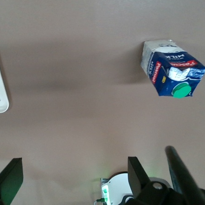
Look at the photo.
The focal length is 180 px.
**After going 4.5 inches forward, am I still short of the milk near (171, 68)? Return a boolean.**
True

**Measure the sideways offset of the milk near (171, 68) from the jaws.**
6.3 inches right, roughly.

